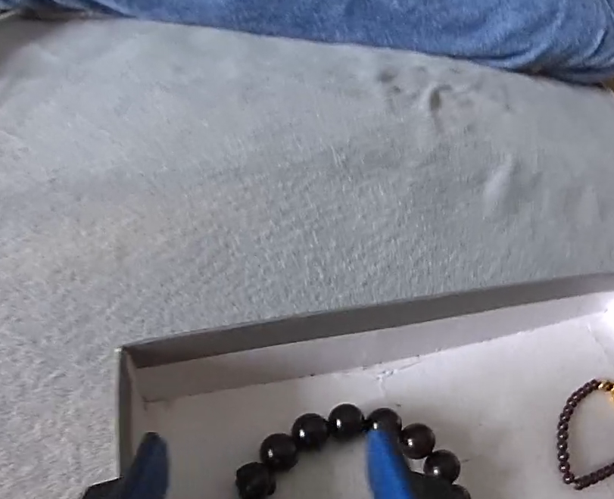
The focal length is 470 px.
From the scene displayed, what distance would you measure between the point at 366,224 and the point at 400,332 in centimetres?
11.1

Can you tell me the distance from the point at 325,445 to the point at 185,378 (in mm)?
60

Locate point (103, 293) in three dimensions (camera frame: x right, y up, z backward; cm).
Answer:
(-10.0, -1.9, -21.3)

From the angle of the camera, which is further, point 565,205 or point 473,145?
point 473,145

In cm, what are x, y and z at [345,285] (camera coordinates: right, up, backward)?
(2.1, -1.9, -24.7)

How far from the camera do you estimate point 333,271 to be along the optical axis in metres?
0.254

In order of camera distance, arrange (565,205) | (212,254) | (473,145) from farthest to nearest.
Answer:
(473,145)
(565,205)
(212,254)

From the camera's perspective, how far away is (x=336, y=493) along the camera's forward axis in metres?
0.154

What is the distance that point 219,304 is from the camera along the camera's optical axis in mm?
222

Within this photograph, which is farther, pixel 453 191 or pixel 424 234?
pixel 453 191

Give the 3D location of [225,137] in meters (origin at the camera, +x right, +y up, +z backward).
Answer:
(-0.061, 0.088, -0.350)

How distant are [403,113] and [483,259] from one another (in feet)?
0.697

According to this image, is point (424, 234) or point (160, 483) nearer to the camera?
point (160, 483)

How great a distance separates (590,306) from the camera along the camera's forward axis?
24.1cm

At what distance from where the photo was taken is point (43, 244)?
0.760 feet

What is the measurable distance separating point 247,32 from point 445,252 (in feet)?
1.721

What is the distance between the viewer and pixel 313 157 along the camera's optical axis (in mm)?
345

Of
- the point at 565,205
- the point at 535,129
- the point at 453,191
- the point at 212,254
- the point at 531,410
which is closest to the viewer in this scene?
the point at 531,410

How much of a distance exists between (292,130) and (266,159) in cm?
5.6

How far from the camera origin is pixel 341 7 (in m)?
0.710

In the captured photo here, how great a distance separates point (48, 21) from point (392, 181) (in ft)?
2.040

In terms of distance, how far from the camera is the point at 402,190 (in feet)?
1.096

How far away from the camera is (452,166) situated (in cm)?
38.1
